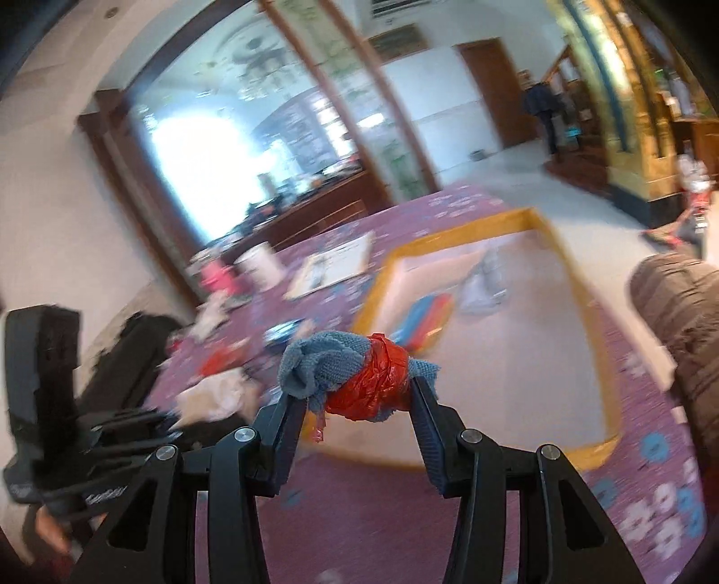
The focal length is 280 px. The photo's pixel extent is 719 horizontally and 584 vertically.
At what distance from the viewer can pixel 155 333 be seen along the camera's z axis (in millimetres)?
1357

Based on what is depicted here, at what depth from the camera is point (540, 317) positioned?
0.708 ft

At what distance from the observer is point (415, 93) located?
3206 millimetres

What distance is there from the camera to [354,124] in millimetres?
1056

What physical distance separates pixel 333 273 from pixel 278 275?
211 millimetres

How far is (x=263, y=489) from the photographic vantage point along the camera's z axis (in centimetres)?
6.3

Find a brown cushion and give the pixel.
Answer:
[683, 324]

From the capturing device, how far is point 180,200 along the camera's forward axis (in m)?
1.511

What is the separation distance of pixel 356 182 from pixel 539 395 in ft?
4.007

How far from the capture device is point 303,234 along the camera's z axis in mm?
1324

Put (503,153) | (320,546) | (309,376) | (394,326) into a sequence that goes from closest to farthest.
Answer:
1. (309,376)
2. (320,546)
3. (394,326)
4. (503,153)

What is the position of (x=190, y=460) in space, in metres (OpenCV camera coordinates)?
(-0.050, 0.045, 0.064)

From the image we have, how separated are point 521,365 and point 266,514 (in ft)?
0.861

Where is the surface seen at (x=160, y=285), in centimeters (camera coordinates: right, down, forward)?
(-145.3, -18.4, 169.0)

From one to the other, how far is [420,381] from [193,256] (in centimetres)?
182.4

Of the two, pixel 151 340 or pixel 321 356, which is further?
pixel 151 340

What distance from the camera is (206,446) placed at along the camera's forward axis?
0.122 m

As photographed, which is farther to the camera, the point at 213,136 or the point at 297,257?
the point at 213,136
